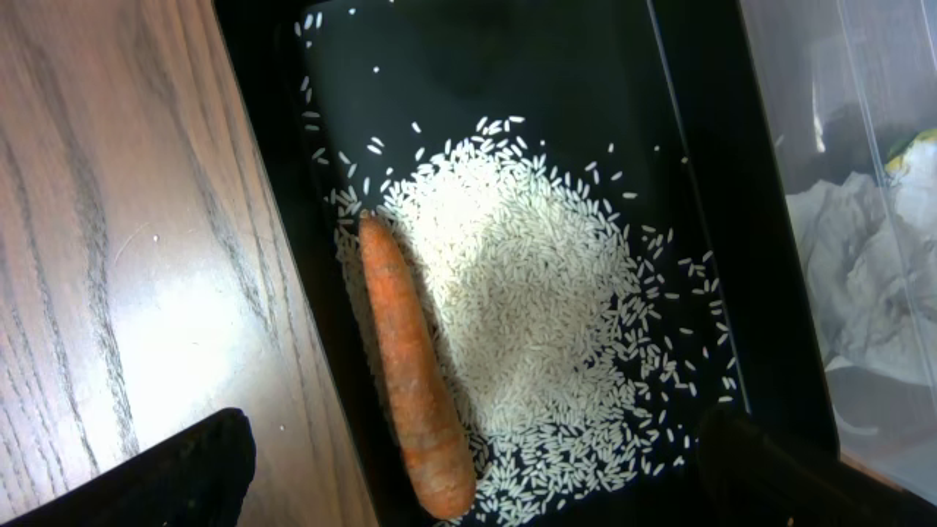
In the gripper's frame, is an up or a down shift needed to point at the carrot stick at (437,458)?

down

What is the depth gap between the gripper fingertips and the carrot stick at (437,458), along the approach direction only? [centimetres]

6.3cm

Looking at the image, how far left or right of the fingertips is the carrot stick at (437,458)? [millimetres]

13mm left

